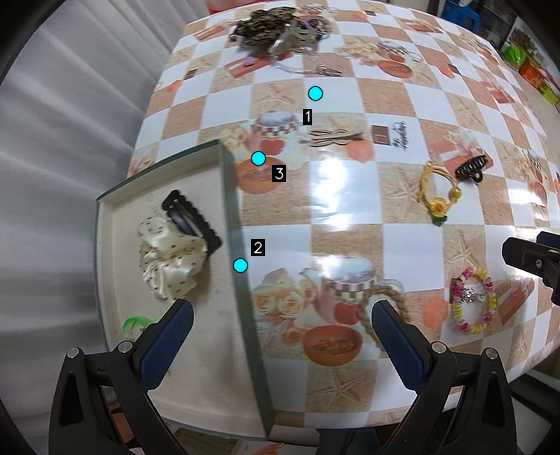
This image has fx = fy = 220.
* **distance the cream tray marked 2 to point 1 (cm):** 21.0
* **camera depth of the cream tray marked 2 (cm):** 18.5
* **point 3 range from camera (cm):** 21.3
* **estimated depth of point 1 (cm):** 21.2
